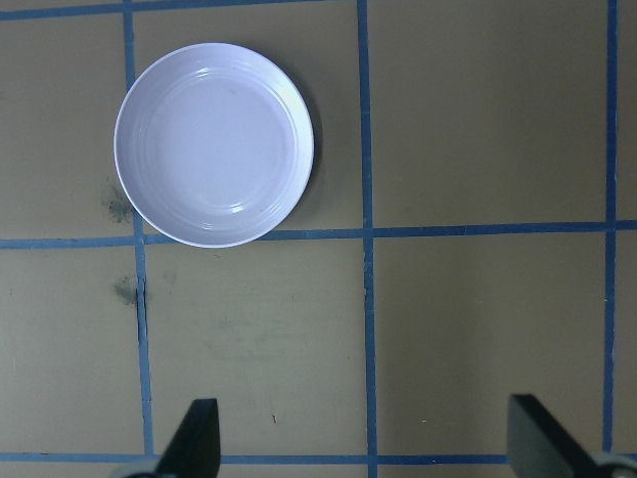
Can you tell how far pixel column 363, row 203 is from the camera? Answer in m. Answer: 0.481 metres
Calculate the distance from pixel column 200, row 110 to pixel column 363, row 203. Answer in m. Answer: 0.191 metres
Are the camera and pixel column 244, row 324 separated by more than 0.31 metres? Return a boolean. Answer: True
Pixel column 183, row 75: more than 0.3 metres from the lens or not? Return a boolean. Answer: True
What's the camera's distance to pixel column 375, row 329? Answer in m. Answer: 0.489 metres
